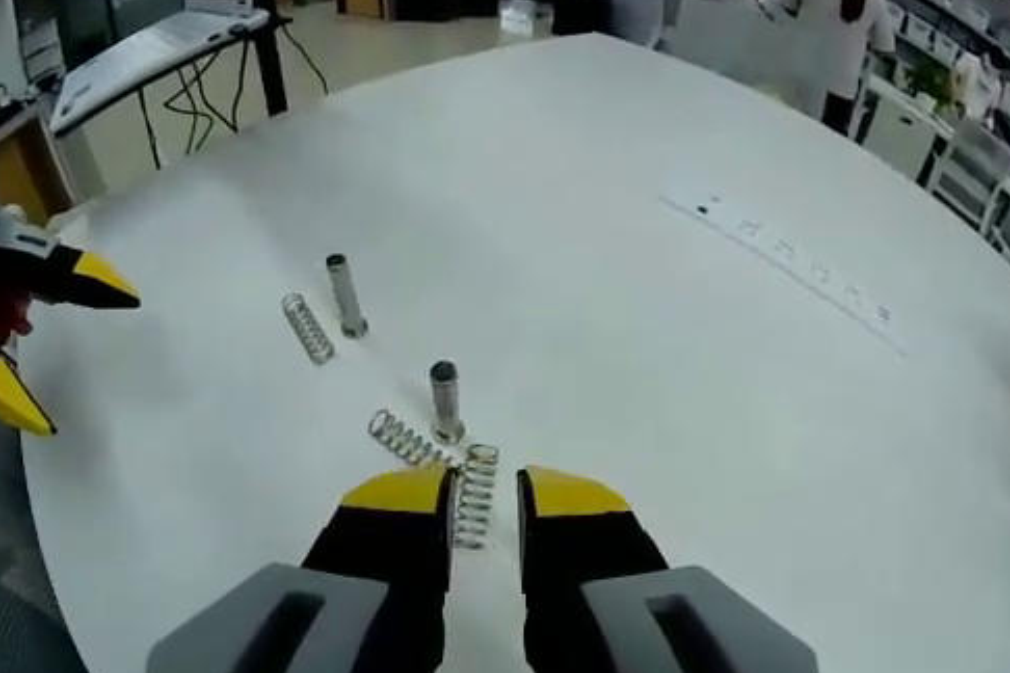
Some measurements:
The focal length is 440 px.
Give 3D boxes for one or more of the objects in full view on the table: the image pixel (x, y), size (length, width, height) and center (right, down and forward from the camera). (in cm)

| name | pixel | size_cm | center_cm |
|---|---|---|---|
| metal bolt | [447, 426] | [1.3, 1.0, 5.8] | [-2.6, 3.5, 20.0] |
| metal bolt | [354, 325] | [1.4, 1.3, 5.7] | [-9.0, -2.0, 23.9] |

